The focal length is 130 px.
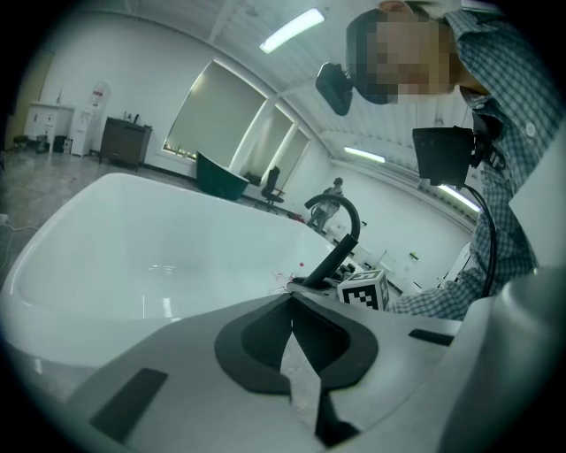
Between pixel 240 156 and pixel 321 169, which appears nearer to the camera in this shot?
pixel 240 156

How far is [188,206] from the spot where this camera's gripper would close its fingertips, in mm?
676

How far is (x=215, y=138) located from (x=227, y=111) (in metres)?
0.60

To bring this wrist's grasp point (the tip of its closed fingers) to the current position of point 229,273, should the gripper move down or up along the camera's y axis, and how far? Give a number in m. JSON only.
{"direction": "down", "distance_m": 0.241}

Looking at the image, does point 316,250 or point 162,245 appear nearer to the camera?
point 162,245

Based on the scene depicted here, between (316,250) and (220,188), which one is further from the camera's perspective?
(220,188)

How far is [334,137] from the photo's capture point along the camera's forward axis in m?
2.81

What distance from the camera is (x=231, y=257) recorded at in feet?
2.62

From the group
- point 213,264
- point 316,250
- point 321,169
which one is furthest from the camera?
point 321,169

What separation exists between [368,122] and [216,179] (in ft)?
9.72

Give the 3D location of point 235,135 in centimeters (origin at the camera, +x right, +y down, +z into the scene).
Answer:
(-102.0, -190.5, 239.3)

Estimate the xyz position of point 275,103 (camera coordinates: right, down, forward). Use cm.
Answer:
(-20.0, -273.1, 235.1)

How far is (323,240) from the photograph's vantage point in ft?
3.57

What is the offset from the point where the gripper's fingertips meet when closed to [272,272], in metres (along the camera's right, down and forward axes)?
(-0.100, 0.306, 0.913)

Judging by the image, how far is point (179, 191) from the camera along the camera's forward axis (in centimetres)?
51.9

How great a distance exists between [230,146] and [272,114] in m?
1.21

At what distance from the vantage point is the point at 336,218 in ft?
12.99

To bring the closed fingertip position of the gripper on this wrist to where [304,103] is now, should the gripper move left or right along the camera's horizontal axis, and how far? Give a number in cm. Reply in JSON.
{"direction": "right", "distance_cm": 43.2}

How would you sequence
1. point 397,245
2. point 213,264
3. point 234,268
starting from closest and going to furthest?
point 213,264 < point 234,268 < point 397,245

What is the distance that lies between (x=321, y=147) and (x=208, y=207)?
4.05m

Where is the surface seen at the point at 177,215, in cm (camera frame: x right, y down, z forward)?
(-51.3, -5.4, 54.0)

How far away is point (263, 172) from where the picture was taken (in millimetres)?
3210

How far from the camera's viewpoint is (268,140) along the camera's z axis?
2805 mm

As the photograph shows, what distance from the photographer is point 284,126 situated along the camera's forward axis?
281.7 cm

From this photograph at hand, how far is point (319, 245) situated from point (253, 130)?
281.4 cm

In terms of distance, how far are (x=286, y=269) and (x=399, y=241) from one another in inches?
130.28

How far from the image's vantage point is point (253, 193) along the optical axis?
10.476 feet
